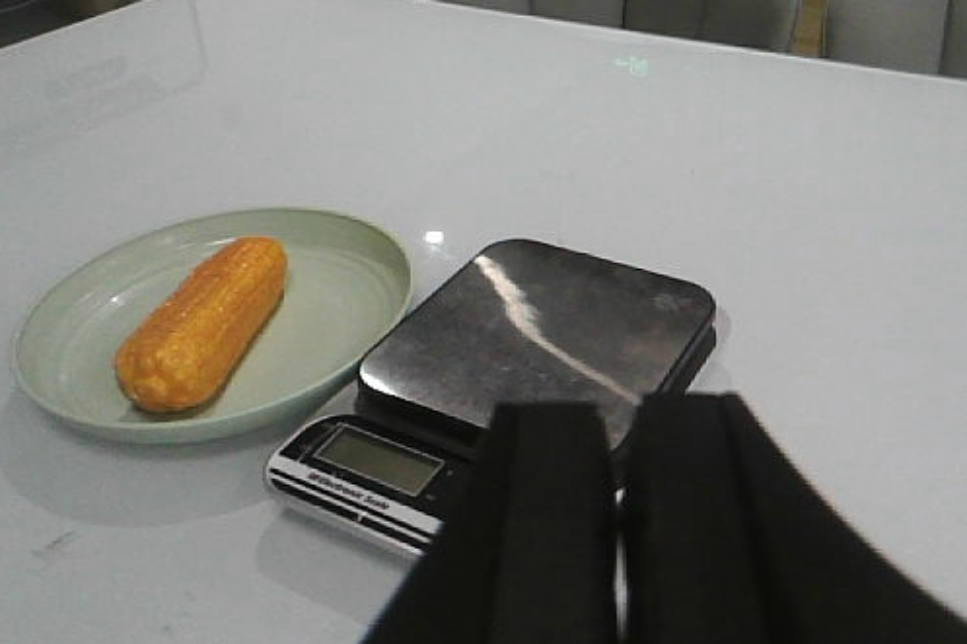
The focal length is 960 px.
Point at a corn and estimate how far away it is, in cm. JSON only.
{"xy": [183, 351], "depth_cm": 45.5}
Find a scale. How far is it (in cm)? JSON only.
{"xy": [537, 322], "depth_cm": 47.6}
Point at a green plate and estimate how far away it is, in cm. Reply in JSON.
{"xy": [349, 279], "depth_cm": 56.4}
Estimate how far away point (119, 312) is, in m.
0.538
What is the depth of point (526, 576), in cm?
8.7
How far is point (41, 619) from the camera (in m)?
0.379
